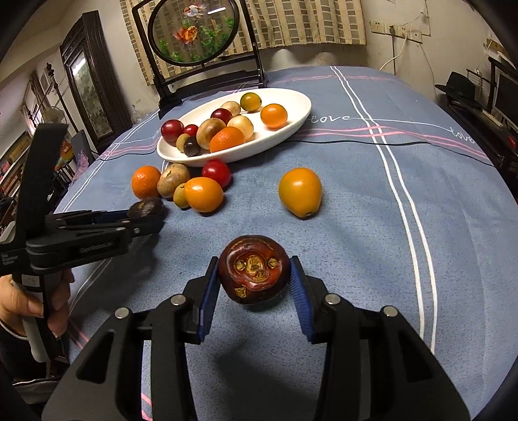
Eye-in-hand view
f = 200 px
(1) Taking horizontal pixel position as a number rising toward the right, does the orange-yellow fruit @ <144, 180> score lower than the dark red-brown fruit @ <254, 263>?
Solution: yes
(2) Does moving the dark red-brown fruit @ <254, 263> leftward, as the camera sees it, eat into the gap between it and the orange-yellow fruit @ <144, 180>?
Solution: yes
